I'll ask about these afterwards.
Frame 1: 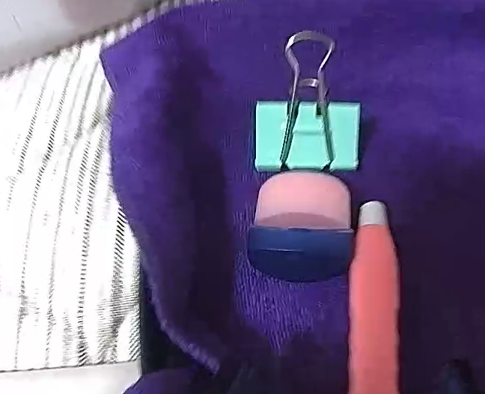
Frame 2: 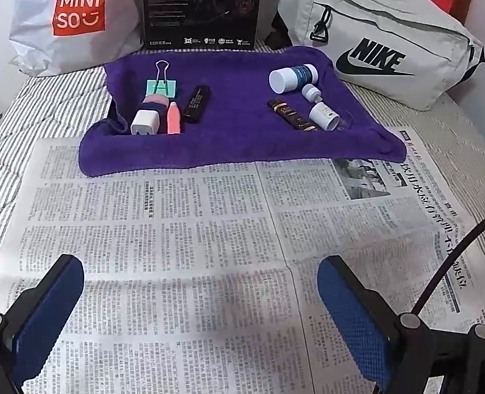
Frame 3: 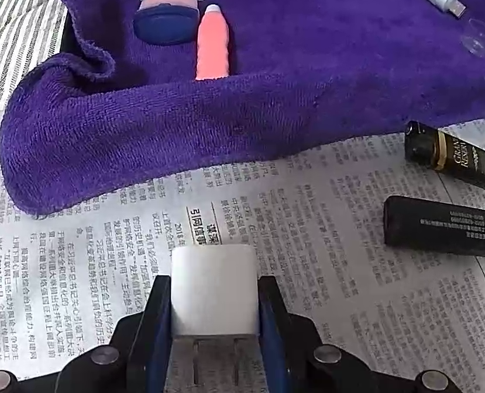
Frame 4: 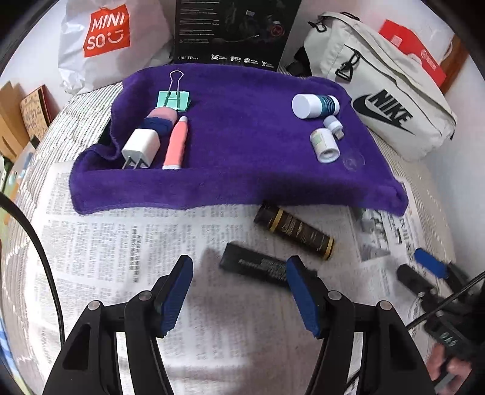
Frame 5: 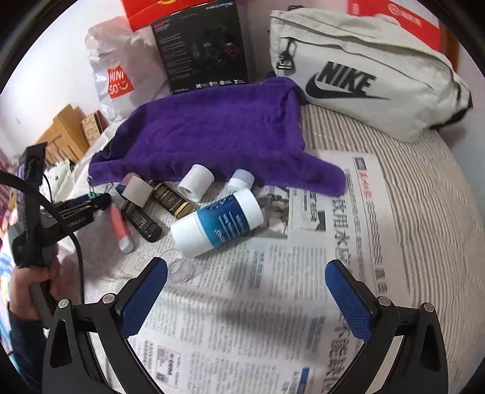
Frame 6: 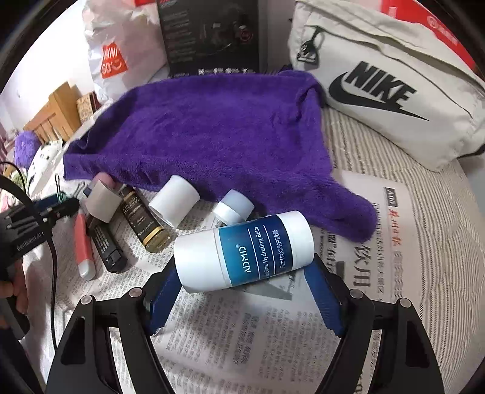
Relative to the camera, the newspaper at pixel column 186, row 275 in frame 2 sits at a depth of 23.9 centimetres.
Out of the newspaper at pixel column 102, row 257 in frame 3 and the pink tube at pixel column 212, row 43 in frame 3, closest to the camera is the newspaper.
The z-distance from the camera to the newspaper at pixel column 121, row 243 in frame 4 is 13.3 centimetres.
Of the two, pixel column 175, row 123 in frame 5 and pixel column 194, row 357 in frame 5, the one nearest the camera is pixel column 194, row 357 in frame 5.
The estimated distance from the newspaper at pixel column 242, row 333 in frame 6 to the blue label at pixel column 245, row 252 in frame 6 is 5.7 centimetres.
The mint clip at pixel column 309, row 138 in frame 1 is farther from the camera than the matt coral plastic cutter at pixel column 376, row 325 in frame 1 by 4.5 centimetres.
